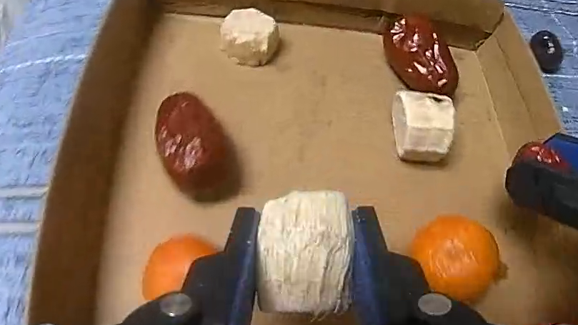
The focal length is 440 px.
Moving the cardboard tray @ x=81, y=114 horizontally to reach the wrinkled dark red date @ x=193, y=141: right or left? Right.
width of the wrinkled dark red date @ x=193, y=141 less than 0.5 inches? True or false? False.
